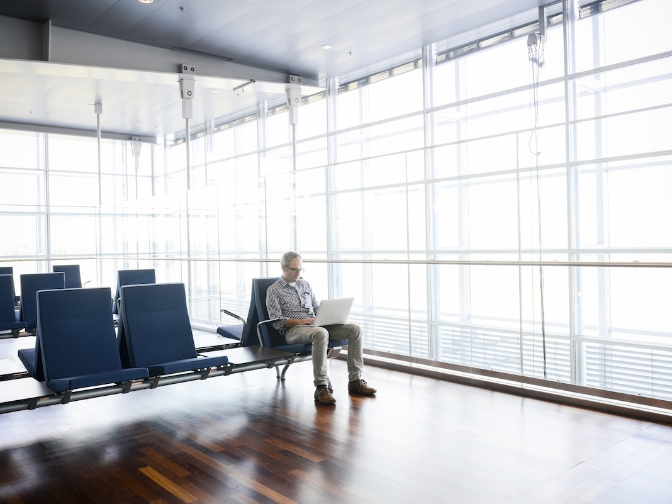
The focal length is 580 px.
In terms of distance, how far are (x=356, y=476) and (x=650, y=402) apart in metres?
2.45

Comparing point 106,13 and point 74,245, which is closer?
point 106,13

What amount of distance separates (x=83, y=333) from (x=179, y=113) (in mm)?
7874

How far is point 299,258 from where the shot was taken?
5.40 metres

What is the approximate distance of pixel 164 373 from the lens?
4.17 meters

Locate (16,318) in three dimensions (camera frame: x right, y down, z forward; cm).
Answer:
(-382, 79, 698)

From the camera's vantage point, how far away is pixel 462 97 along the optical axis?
7745 mm

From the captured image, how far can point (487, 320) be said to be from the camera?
17.5 ft

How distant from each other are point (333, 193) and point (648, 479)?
175 inches

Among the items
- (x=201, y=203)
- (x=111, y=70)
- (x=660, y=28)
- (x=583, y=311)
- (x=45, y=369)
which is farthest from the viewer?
(x=201, y=203)

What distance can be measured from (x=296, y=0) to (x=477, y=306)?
11.6 ft

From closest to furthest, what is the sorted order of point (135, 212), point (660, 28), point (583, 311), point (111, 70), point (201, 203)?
point (583, 311)
point (660, 28)
point (111, 70)
point (201, 203)
point (135, 212)

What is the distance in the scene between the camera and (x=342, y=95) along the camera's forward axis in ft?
31.0

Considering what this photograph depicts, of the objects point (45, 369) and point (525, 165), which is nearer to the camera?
point (45, 369)

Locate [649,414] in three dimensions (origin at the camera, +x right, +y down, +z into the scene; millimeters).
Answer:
(2271, 1175, 4195)

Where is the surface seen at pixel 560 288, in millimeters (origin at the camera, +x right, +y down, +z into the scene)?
(1863, 302, 4802)

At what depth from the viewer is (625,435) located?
12.7 ft

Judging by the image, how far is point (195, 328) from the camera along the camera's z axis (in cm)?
919

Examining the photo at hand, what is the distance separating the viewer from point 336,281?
686 centimetres

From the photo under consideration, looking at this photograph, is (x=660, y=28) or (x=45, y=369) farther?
(x=660, y=28)

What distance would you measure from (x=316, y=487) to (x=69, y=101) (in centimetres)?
904

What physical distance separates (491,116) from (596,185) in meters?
3.02

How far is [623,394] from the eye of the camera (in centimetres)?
441
